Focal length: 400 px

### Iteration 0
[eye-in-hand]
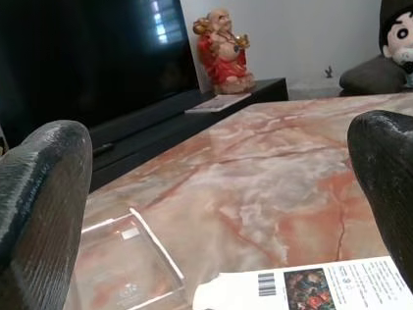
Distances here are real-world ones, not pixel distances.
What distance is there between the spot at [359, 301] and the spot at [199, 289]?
10.9 centimeters
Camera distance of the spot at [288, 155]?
61.5 centimeters

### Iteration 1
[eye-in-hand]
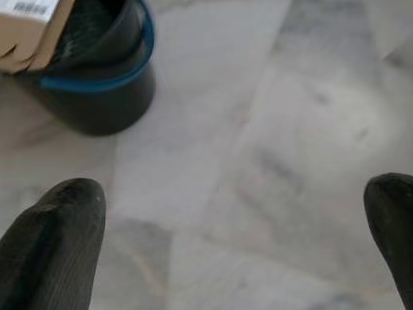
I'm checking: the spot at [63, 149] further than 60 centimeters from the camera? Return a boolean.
true

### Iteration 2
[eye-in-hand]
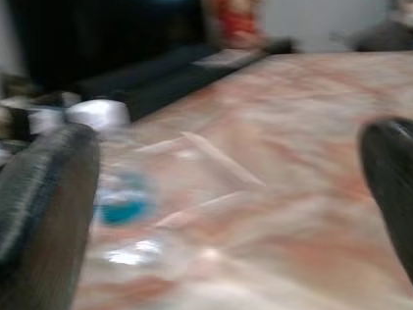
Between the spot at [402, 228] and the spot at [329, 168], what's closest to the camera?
the spot at [402, 228]
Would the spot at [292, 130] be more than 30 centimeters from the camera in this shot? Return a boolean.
true
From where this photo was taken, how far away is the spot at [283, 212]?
37.7 centimeters
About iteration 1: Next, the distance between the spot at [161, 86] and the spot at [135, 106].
10.9 centimeters
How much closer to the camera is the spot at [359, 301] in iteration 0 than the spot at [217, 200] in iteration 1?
52.6 centimeters
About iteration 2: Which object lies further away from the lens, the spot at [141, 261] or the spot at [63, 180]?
the spot at [141, 261]
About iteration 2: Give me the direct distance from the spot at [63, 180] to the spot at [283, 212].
32.6 centimeters
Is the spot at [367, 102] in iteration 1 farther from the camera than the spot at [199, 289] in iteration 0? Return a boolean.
true
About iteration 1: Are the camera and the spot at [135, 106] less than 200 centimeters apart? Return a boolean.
true
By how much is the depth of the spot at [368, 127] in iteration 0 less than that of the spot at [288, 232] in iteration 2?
25.5 centimeters
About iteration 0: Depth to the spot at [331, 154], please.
58.2 centimeters
